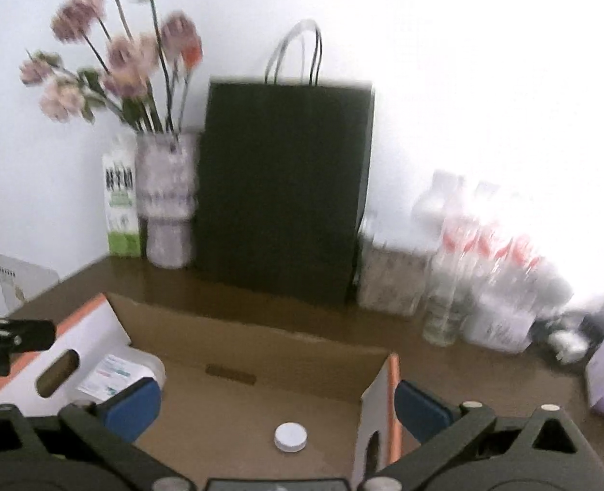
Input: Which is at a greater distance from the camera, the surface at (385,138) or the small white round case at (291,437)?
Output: Probably the surface at (385,138).
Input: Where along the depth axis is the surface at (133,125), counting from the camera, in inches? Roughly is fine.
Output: 22 inches or so.
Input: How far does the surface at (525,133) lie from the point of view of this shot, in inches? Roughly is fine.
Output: The depth is 19 inches.
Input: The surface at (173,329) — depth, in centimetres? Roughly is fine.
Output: It's about 37 centimetres away.
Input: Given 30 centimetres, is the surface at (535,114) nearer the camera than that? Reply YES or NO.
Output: NO.
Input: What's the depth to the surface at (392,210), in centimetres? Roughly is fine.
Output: It's about 60 centimetres away.
